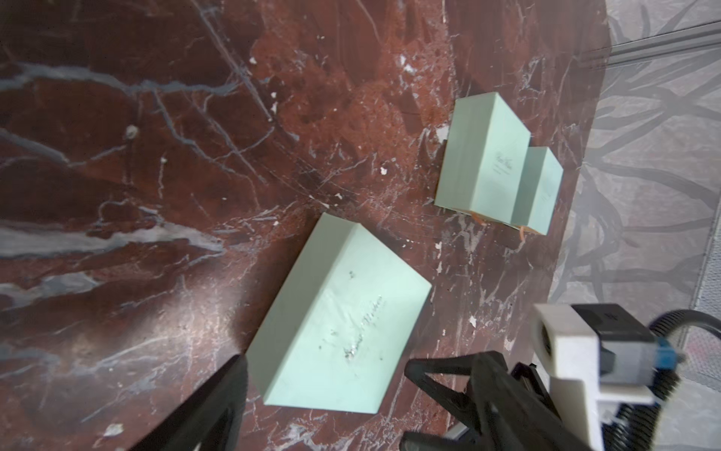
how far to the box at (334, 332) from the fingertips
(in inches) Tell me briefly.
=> Around 1.8 inches to the box at (334, 332).
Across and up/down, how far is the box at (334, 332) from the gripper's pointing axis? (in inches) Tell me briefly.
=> Move the gripper 0.5 inches left and 0.9 inches down.
